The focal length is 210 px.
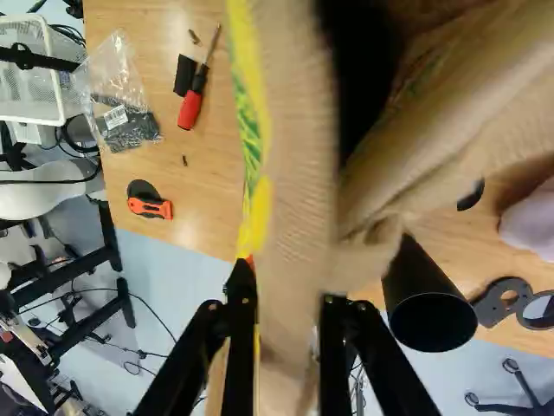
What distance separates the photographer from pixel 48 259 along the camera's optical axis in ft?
5.51

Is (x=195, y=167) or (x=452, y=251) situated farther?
(x=195, y=167)

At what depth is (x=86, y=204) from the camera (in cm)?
150.0

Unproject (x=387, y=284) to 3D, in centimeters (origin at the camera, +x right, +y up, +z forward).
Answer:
(13.8, -9.1, 27.6)

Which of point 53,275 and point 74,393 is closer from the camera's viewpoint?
point 53,275

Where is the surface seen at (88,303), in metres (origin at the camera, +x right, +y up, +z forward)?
(-1.879, -0.831, 1.935)

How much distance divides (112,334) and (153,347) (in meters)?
0.50

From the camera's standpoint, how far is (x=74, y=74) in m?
0.40

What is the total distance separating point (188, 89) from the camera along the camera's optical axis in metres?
0.35

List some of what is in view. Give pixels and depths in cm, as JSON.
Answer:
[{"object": "red-handled screwdriver", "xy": [192, 102], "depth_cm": 35.1}]

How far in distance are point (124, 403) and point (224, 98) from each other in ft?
13.19

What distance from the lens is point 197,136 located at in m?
0.39

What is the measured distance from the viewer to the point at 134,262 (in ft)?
5.24

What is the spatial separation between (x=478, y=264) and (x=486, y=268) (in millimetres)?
16

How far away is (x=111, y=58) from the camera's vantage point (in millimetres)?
369

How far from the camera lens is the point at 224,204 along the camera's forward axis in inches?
17.15

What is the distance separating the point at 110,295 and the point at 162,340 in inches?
24.15

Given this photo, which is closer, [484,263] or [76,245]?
[484,263]
